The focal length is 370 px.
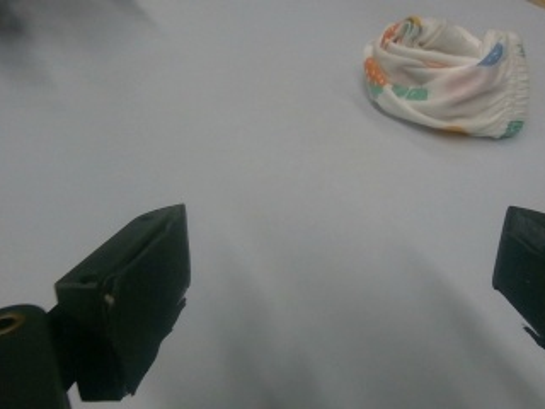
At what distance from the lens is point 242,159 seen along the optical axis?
0.696 ft

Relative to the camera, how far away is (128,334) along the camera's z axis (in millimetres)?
67

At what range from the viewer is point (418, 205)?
191mm

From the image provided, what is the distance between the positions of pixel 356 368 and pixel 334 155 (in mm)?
118

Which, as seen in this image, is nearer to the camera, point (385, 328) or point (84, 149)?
point (385, 328)

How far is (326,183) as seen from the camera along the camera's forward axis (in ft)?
0.658

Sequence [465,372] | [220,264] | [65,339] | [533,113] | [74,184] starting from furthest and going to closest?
[533,113] > [74,184] > [220,264] > [465,372] > [65,339]

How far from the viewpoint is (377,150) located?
0.711ft

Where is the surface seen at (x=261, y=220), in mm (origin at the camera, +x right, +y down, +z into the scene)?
(-5, 8, 185)

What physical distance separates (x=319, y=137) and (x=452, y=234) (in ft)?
0.311

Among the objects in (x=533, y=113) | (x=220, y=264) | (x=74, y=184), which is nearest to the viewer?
(x=220, y=264)

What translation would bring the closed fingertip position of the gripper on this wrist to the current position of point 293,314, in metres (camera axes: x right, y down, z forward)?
(-0.009, 0.040, 0.044)

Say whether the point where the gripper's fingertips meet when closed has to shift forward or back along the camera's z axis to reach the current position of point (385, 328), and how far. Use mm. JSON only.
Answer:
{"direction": "forward", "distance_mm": 39}

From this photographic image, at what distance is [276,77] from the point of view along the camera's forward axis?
0.263 m

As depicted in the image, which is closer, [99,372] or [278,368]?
[99,372]

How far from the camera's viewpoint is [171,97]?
9.71 inches

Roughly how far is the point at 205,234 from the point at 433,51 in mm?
166

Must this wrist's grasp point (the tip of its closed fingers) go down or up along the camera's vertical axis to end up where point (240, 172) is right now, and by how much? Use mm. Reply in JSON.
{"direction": "up", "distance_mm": 24}

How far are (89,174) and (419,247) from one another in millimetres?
175

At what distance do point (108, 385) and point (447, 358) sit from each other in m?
0.127

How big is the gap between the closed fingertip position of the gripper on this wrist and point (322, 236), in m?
0.069

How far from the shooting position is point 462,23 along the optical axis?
0.328 metres

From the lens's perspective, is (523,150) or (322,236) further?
(523,150)

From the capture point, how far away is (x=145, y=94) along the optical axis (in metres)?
0.249

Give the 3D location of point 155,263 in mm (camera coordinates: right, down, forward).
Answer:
(-23, 12, 77)

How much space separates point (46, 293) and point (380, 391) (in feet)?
0.462

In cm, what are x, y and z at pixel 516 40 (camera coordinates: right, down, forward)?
(15.5, -10.5, 22.1)
